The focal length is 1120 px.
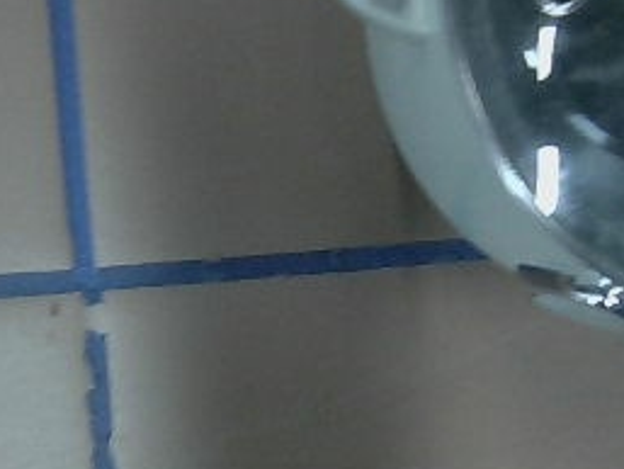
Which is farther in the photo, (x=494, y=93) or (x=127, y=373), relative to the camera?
(x=127, y=373)

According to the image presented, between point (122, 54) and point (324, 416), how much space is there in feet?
0.571

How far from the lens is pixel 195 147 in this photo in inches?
18.53

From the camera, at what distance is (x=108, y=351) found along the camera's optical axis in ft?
1.549

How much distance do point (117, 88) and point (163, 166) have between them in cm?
3.6

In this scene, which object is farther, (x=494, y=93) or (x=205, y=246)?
(x=205, y=246)

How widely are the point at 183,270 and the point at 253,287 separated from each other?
3.1 cm

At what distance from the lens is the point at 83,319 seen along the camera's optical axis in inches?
18.51

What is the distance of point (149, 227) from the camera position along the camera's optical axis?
1.545ft

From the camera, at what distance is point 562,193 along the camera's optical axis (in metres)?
0.358

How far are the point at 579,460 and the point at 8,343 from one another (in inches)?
10.03

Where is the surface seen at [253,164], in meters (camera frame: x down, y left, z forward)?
(-0.029, 0.024, 0.474)

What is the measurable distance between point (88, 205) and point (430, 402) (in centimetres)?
16.9

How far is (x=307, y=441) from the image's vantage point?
0.484m

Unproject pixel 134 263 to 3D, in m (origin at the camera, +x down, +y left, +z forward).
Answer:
(0.012, 0.074, 0.471)

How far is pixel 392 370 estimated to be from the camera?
19.12 inches

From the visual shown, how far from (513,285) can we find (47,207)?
0.201m

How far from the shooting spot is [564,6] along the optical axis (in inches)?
14.47

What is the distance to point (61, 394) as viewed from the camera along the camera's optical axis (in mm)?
471

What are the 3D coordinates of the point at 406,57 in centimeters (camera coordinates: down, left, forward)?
(-5.8, -3.1, 37.4)

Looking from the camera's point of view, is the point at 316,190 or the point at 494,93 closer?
the point at 494,93
